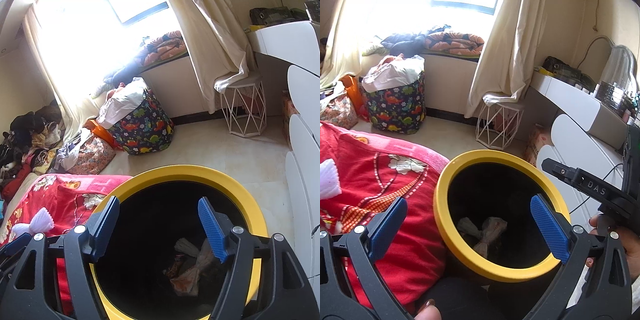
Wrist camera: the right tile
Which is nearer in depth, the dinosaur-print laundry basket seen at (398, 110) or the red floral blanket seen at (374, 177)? It's the red floral blanket.
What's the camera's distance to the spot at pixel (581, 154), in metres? 0.511 metres or so.
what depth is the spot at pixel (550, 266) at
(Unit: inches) Estimated at 6.5 inches.
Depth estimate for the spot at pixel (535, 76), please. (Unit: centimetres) The depth is 103.8 centimetres.
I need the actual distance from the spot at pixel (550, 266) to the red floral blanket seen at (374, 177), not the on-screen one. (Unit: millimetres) Around 329 millimetres, point to point.
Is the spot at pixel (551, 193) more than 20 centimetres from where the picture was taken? yes
